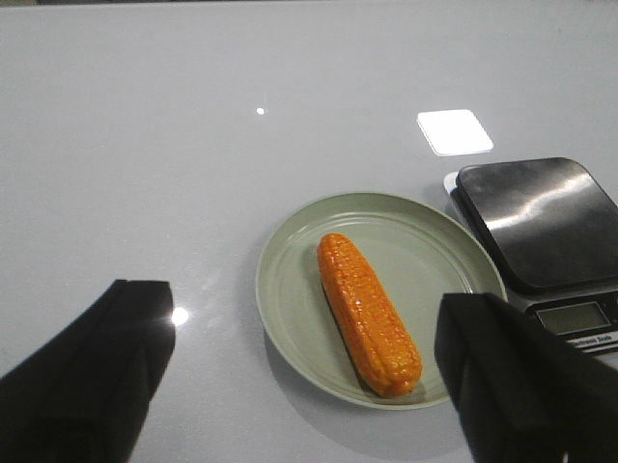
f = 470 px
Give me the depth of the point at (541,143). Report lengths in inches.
21.7in.
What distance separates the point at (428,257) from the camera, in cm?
41.8cm.
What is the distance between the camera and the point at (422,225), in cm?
43.3cm.
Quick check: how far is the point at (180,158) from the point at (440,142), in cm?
28.8cm.
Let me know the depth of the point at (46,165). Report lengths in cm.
47.4cm.
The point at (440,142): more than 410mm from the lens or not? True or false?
True.
